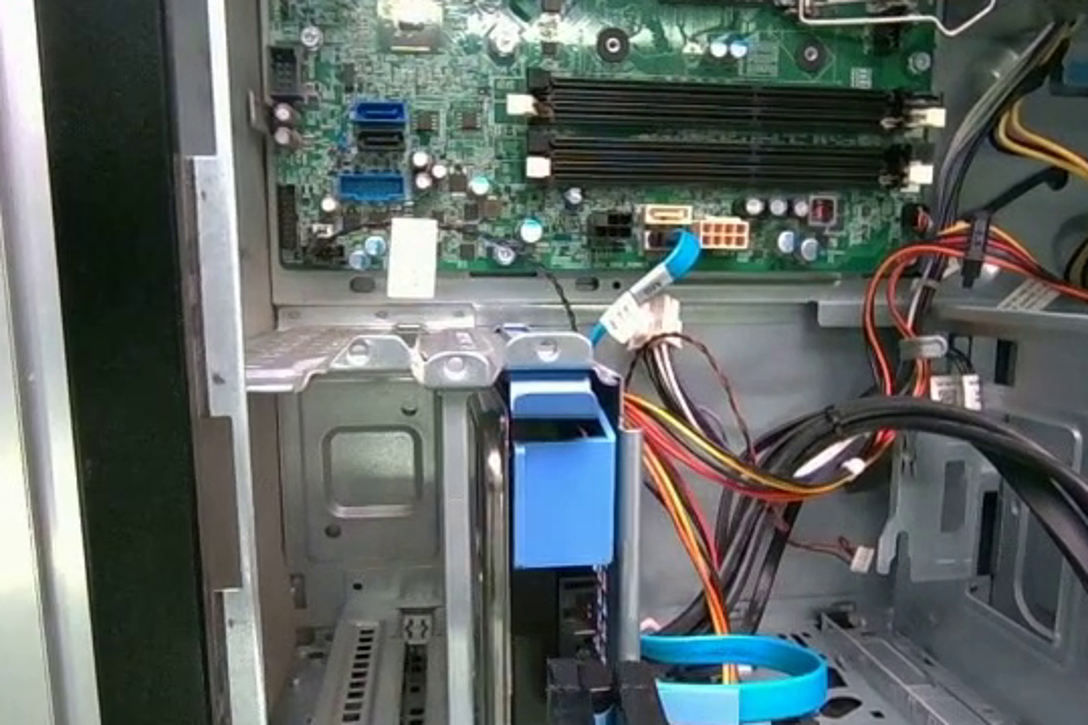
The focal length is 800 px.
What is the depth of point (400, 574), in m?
0.317
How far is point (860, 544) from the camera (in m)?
0.343
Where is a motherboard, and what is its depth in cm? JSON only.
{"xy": [570, 79], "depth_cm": 27.9}
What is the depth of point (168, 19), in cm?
12.7
